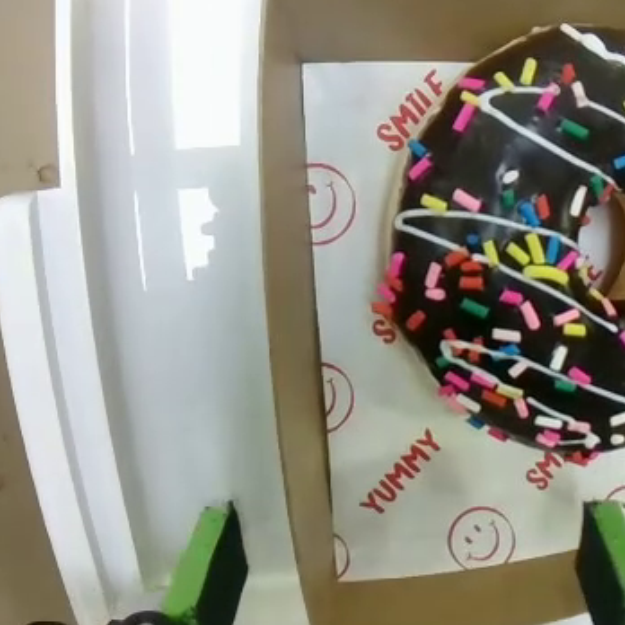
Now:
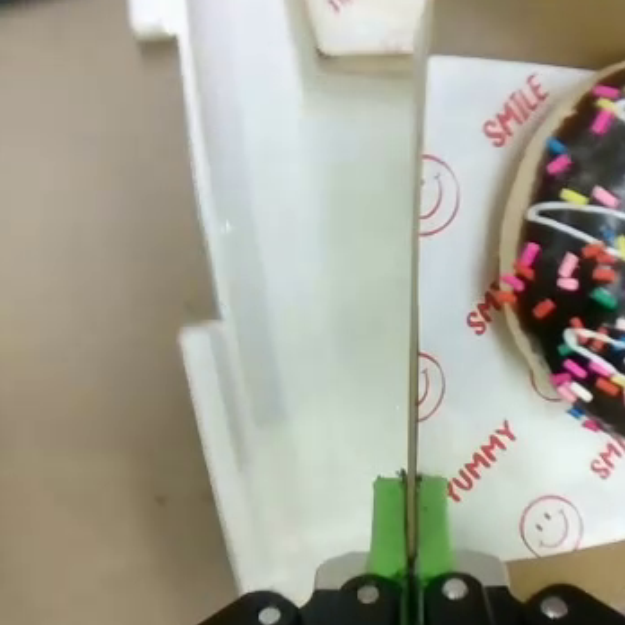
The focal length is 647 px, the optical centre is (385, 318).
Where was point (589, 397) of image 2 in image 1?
moved
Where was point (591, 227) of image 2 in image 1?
moved
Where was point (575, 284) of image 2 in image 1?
moved
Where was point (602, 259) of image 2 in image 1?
moved
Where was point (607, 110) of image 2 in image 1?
moved
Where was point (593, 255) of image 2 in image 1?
moved
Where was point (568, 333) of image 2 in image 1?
moved
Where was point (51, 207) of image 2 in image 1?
out of view
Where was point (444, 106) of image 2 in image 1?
moved
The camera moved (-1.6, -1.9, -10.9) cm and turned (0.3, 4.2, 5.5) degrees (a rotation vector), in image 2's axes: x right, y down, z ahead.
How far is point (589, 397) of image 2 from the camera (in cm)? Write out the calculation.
In image 1: it moved, so can't triangulate
Depth ≈ 12.5 cm
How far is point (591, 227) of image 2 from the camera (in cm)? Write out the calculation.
In image 1: it moved, so can't triangulate
Depth ≈ 11.6 cm
